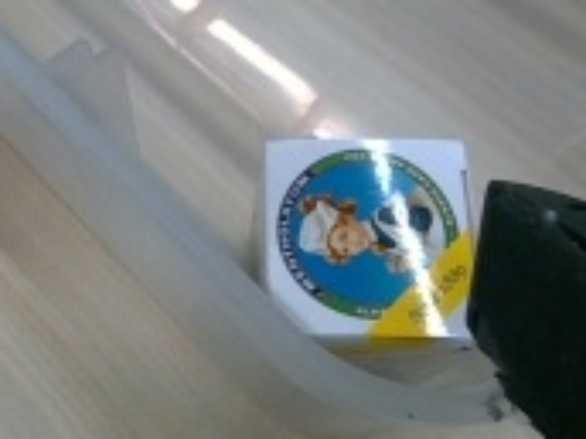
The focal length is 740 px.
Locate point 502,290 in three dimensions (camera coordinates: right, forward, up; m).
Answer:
(0.024, 0.095, -0.008)

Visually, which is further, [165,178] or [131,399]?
[165,178]

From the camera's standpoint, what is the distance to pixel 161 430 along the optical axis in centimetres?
20.9

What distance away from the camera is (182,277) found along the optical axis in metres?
0.226

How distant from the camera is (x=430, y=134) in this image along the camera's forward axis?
0.253m

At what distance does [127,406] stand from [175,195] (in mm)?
67

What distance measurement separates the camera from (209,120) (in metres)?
0.246

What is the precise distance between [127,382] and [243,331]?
3.7 centimetres

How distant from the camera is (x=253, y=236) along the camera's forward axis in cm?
19.8

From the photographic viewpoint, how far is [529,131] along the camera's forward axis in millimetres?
257

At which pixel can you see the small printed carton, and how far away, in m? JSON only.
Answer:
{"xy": [369, 236], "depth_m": 0.165}

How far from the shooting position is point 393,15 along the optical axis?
0.884 feet

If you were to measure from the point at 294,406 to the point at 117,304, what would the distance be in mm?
59

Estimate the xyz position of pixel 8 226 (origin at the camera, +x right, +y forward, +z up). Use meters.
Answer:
(-0.091, 0.226, -0.003)

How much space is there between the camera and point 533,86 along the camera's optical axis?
0.865ft

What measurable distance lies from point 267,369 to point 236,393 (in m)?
0.011

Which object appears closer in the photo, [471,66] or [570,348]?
[570,348]

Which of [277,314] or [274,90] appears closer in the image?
[277,314]
